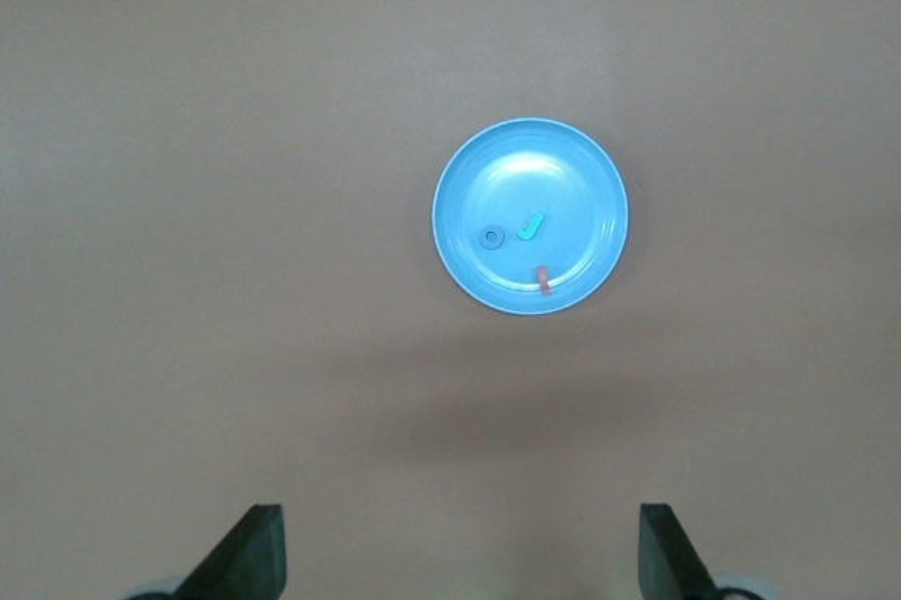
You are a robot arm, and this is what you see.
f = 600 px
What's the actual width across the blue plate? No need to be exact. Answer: 196 mm
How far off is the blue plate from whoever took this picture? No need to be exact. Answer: 627 mm
